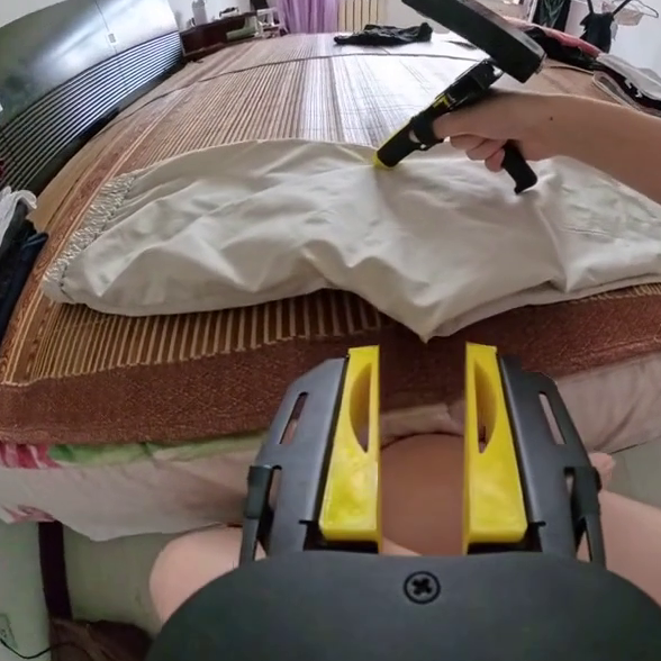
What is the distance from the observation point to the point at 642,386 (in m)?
0.230

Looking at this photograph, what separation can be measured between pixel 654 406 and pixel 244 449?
457 millimetres

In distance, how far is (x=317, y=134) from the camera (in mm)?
559

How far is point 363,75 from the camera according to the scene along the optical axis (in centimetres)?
77.7

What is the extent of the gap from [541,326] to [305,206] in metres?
0.305

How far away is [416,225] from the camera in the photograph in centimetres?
34.2

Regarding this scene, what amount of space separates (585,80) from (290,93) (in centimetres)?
116.1

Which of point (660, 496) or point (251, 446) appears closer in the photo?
point (251, 446)

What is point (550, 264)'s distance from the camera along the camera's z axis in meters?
0.281

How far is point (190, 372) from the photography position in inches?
11.63

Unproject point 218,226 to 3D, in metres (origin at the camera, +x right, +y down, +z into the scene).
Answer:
(-0.132, -0.117, 0.355)

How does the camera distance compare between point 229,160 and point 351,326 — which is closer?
point 351,326

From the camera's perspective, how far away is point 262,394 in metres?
0.274

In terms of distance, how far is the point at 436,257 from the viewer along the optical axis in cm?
30.5

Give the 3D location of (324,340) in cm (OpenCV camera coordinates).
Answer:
(-0.6, 0.8, 29.2)

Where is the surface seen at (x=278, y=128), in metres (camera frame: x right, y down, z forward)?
(-0.129, -0.409, 0.594)

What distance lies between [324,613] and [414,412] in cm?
21.8

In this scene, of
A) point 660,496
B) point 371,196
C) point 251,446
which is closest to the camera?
point 251,446

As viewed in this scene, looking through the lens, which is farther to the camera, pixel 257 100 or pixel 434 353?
pixel 257 100

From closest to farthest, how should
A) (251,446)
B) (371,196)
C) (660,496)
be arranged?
(251,446)
(371,196)
(660,496)

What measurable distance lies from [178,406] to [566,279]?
0.402 m

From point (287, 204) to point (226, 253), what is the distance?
4.68 inches

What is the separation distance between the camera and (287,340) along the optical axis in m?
0.298
